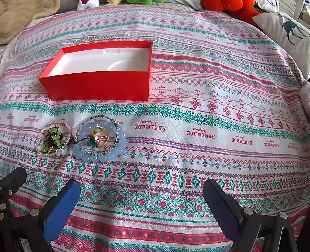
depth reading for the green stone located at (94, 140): 0.175 meters.
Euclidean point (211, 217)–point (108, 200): 0.120 meters.
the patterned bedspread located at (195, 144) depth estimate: 0.188 meters.
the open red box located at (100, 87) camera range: 0.197 meters.
